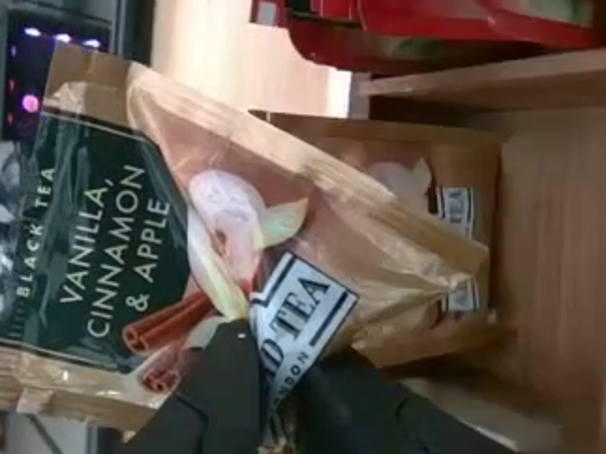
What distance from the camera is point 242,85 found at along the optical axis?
0.286 meters

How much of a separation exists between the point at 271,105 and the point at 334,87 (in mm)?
39

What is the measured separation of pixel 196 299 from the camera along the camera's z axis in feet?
0.325

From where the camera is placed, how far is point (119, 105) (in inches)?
3.81

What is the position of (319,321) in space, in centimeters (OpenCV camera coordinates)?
(0.2, 1.3, 8.5)

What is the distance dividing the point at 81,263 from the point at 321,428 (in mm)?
48

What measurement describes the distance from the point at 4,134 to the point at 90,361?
2.308 meters

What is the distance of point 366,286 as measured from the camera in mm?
91

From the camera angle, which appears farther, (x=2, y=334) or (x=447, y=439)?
(x=2, y=334)

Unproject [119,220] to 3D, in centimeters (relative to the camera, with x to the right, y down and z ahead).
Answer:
(-3.1, -0.1, 9.8)

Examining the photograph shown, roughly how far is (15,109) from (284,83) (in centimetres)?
219.3

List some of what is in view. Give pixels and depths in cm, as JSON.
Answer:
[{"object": "beige-brown tea sachet", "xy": [222, 244], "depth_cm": 9.3}, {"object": "white logo", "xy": [306, 310], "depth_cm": 8.5}]

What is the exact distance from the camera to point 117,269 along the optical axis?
0.098 m

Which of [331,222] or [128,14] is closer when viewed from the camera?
[331,222]

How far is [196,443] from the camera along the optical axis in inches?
2.45

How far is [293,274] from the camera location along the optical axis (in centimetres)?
8.6

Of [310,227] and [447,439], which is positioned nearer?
[447,439]

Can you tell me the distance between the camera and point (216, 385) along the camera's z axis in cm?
7.7
